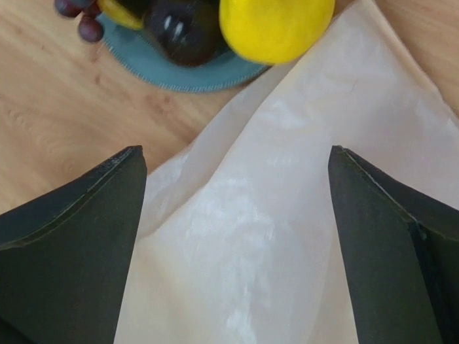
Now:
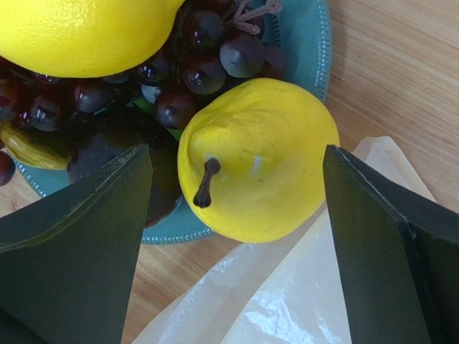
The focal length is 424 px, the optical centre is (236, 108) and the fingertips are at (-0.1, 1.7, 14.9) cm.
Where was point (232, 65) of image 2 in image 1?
out of view
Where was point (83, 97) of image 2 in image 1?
out of view
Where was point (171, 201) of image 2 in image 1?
[211, 52]
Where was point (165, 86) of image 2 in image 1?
out of view
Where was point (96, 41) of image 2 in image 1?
out of view
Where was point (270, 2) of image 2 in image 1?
out of view
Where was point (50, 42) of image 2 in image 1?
out of view
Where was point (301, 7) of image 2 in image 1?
out of view
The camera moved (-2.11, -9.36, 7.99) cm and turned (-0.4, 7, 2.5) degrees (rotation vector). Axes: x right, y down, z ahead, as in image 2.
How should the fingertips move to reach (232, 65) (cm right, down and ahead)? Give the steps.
Match in image 1: out of view, so can't triangulate
Depth by eye: about 19.0 cm
Right of the camera = (x - centre x) * depth / focal length = (232 - 236) * 19.0 / 424 = -0.2 cm
Down from the camera = (y - centre y) * depth / focal length = (65 - 108) * 19.0 / 424 = -1.9 cm
From the fingertips = (right, down, depth) - fingertips = (-0.2, -1.9, 19.0) - (-0.1, 1.7, 14.9) = (-0.1, -3.6, 4.1) cm
Is that point where the fingertips would close? no
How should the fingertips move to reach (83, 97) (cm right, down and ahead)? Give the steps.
Match in image 1: out of view, so can't triangulate
Depth by eye: about 20.7 cm
Right of the camera = (x - centre x) * depth / focal length = (83 - 236) * 20.7 / 424 = -7.5 cm
Down from the camera = (y - centre y) * depth / focal length = (97 - 108) * 20.7 / 424 = -0.5 cm
From the fingertips = (right, down, depth) - fingertips = (-7.5, -0.5, 20.7) - (-0.1, 1.7, 14.9) = (-7.4, -2.2, 5.8) cm
Is that point where the fingertips would close? no
